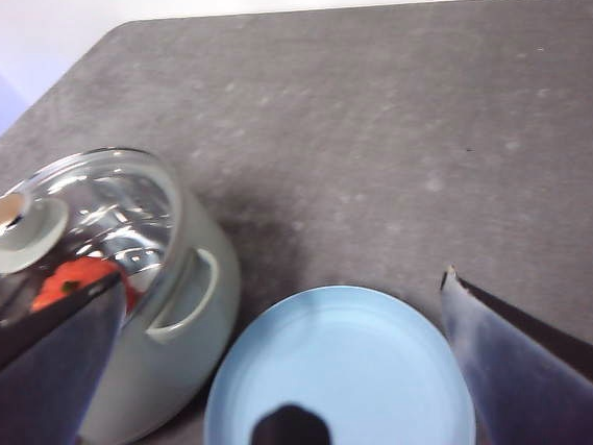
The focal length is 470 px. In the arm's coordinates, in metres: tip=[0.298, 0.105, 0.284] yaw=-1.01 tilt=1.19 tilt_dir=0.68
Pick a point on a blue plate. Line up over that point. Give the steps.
Blue plate: at (338, 361)
Going straight down, the gripper lands: below the picture
Gap right in the picture ≈ -0.025 m
Gap up in the picture ≈ 0.108 m
Picture right, in the arm's axes = (cos(yaw), sin(yaw)) = (cos(-1.01), sin(-1.01)) = (0.532, -0.847)
Picture up, in the arm's axes = (-sin(yaw), cos(yaw)) = (0.847, 0.532)
Move = gap right · picture right + gap up · picture up = -0.025 · (0.532, -0.847) + 0.108 · (0.847, 0.532) = (0.078, 0.079) m
Goal = tip + move = (0.298, 0.105) + (0.078, 0.079) = (0.376, 0.184) m
Distance to move = √(0.078² + 0.079²) = 0.111 m
Lined up before the move (within 0.02 m)? 0.111 ≥ 0.02, so no
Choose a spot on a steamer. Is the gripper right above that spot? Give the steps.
Steamer: at (175, 325)
Going straight down, the gripper lands: below the picture
Gap right in the picture ≈ -0.118 m
Gap up in the picture ≈ 0.091 m
Picture right, in the arm's axes = (cos(yaw), sin(yaw)) = (cos(-1.01), sin(-1.01)) = (0.532, -0.847)
Picture up, in the arm's axes = (-sin(yaw), cos(yaw)) = (0.847, 0.532)
Move = gap right · picture right + gap up · picture up = -0.118 · (0.532, -0.847) + 0.091 · (0.847, 0.532) = (0.014, 0.148) m
Goal = tip + move = (0.298, 0.105) + (0.014, 0.148) = (0.312, 0.253) m
Distance to move = √(0.014² + 0.148²) = 0.149 m
Lined up (within 0.02 m)? 0.149 ≥ 0.02, so no
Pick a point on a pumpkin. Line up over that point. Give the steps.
Pumpkin: at (71, 278)
Going straight down, the gripper lands: below the picture
Gap right in the picture ≈ -0.232 m
Gap up in the picture ≈ 0.159 m
Picture right, in the arm's axes = (cos(yaw), sin(yaw)) = (cos(-1.01), sin(-1.01)) = (0.532, -0.847)
Picture up, in the arm's axes = (-sin(yaw), cos(yaw)) = (0.847, 0.532)
Move = gap right · picture right + gap up · picture up = -0.232 · (0.532, -0.847) + 0.159 · (0.847, 0.532) = (0.011, 0.281) m
Goal = tip + move = (0.298, 0.105) + (0.011, 0.281) = (0.309, 0.386) m
Distance to move = √(0.011² + 0.281²) = 0.281 m
Lined up before the move (within 0.02 m)? 0.281 ≥ 0.02, so no
